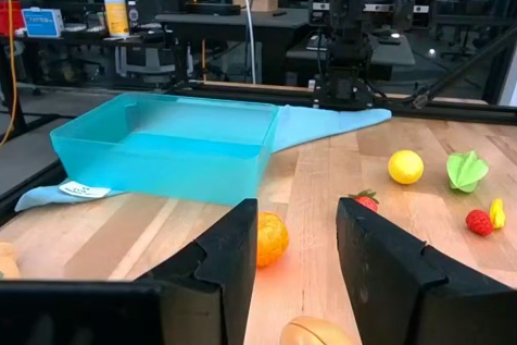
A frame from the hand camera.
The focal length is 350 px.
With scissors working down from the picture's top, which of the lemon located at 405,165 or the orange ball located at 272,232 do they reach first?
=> the lemon
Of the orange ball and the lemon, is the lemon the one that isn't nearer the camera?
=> yes
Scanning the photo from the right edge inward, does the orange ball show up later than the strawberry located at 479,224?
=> yes
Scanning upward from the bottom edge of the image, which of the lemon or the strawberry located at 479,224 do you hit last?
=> the lemon
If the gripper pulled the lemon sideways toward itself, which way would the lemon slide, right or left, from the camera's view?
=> left
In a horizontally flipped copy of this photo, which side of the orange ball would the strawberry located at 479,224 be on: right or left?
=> left
